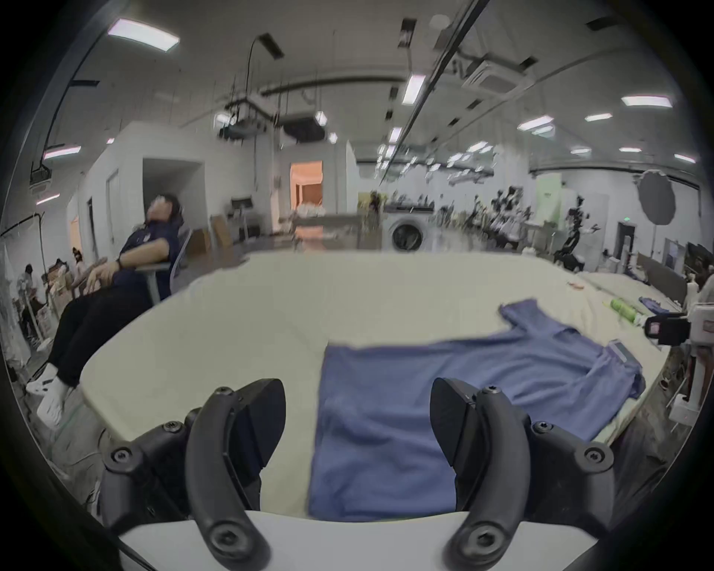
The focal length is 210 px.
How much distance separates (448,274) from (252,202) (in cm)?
643.6

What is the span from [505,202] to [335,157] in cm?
535.0

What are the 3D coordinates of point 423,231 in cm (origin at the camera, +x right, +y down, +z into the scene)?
(74.0, -61.8, 226.0)

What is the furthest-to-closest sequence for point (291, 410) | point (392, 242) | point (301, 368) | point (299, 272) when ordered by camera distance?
point (392, 242)
point (299, 272)
point (301, 368)
point (291, 410)

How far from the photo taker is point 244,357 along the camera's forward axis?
0.368 metres

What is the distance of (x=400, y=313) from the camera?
1.752 feet

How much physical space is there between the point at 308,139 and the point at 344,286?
7.072 m

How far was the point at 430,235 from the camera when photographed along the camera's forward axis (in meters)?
2.269

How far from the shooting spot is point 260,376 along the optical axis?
12.81 inches

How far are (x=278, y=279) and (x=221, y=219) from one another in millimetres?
5515

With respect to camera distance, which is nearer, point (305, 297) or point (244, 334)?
point (244, 334)

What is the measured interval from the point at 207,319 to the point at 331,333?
35.7 centimetres

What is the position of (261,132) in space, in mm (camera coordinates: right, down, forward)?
(-2982, -4794, 4989)

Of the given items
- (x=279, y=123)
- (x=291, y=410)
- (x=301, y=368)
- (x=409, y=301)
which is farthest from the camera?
(x=279, y=123)

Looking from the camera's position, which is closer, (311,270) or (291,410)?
(291,410)

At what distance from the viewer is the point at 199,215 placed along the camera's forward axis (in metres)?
4.273

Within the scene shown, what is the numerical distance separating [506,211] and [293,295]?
5.555 metres

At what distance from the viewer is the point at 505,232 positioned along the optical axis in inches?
168.22

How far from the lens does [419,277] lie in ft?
2.585

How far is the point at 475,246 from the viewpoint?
15.043 ft

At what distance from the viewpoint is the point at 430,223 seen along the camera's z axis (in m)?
2.214

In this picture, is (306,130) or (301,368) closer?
(301,368)

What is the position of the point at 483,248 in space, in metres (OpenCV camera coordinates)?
(3.030, -0.911, 4.439)
